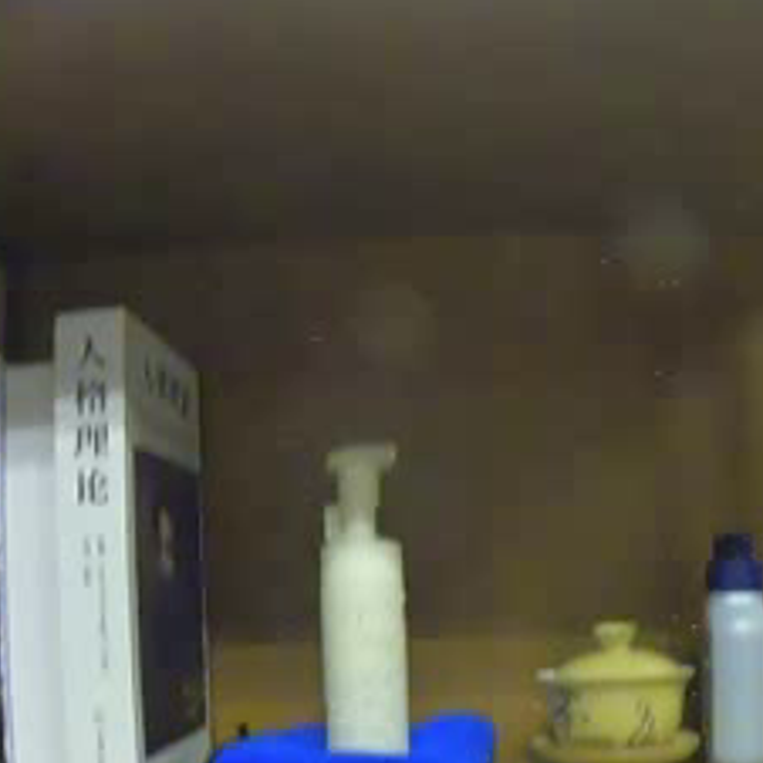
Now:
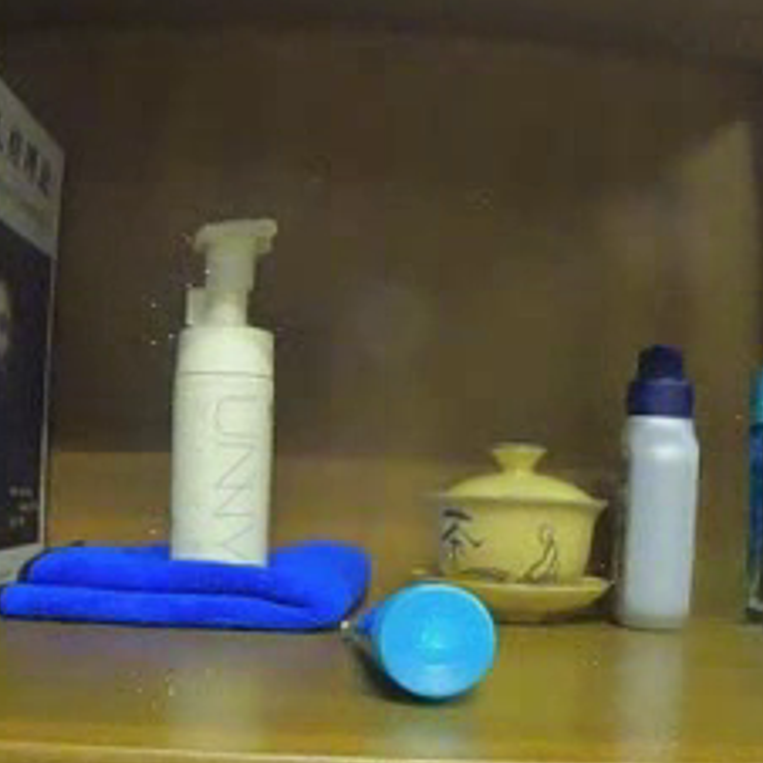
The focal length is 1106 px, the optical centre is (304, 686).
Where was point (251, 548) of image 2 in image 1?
[395, 735]
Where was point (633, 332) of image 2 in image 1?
[708, 502]
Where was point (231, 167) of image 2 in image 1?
[342, 369]
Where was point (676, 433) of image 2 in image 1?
[749, 606]
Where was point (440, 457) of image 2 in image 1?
[549, 627]
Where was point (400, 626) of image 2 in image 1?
out of view
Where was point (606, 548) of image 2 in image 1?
[696, 709]
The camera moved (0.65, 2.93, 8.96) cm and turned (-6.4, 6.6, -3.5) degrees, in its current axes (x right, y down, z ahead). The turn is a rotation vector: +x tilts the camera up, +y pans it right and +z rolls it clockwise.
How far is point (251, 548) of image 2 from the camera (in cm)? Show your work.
Same point in image 1: (395, 735)
Lens distortion: too large to triangulate
Depth ≈ 47.0 cm
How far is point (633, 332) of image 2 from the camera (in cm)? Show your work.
Same point in image 1: (708, 502)
Lens distortion: too large to triangulate
Depth ≈ 54.4 cm
